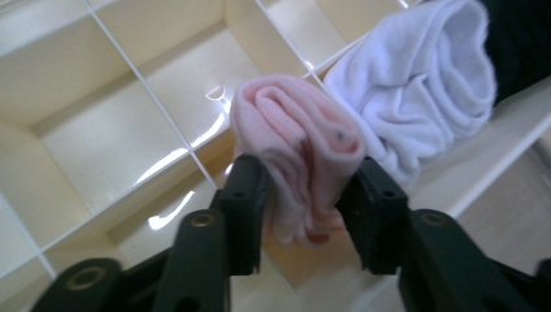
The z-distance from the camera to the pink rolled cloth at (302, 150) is 8.2 centimetres.
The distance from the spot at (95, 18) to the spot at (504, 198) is 24.0 centimetres.
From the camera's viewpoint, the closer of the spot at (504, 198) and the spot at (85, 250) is the spot at (85, 250).
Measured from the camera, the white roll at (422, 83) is 11.1 centimetres away.
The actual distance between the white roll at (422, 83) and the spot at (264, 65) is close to 7.7 centimetres.
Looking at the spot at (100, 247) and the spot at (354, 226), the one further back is the spot at (100, 247).
